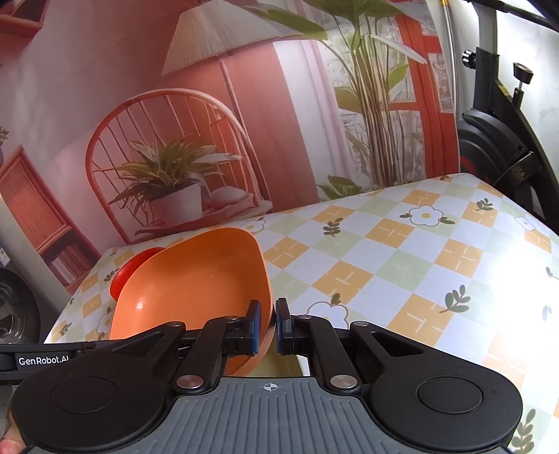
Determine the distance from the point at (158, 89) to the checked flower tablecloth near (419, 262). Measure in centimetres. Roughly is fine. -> 55
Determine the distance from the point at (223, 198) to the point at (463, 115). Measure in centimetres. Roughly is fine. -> 70
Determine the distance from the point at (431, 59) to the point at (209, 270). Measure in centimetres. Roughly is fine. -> 63
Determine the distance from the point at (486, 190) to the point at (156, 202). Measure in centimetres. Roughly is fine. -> 73
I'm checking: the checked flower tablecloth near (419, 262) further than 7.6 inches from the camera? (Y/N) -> Y
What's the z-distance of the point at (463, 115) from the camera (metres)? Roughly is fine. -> 0.50
